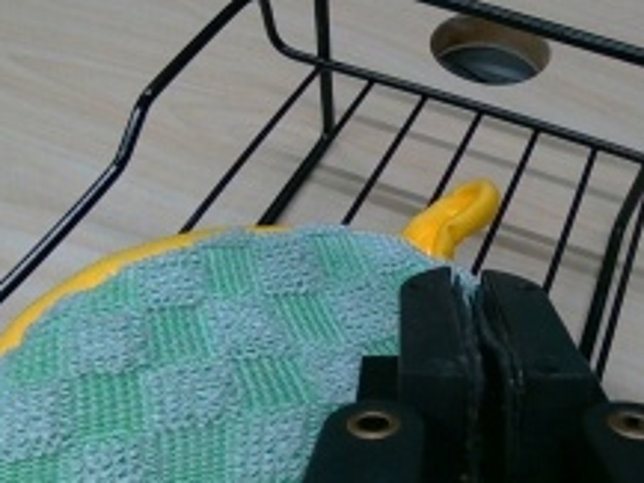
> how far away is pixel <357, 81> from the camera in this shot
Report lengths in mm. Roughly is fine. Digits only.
257
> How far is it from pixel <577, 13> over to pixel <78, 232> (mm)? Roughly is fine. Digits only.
224
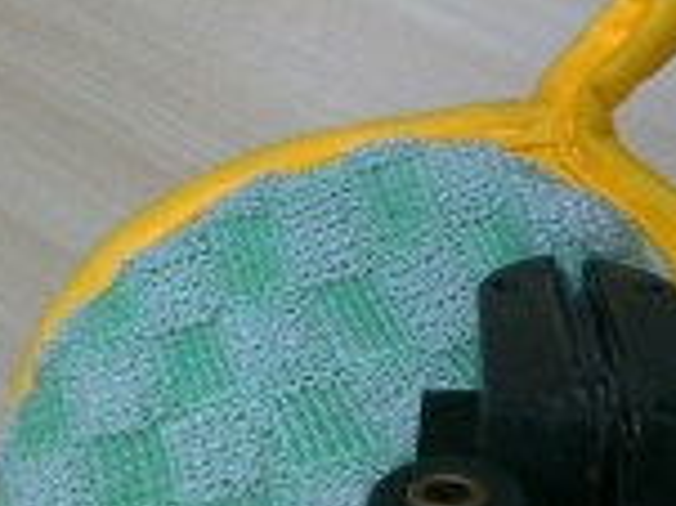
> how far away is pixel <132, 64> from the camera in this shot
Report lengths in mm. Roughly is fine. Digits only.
228
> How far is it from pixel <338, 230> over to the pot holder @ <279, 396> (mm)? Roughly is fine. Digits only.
22
